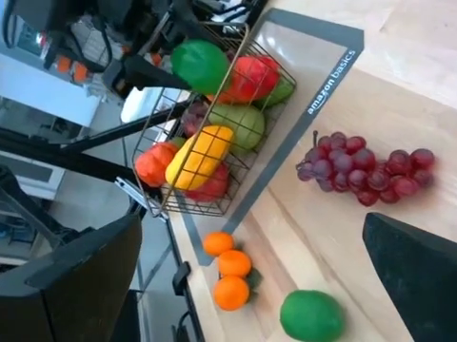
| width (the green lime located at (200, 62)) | 7.4 cm. |
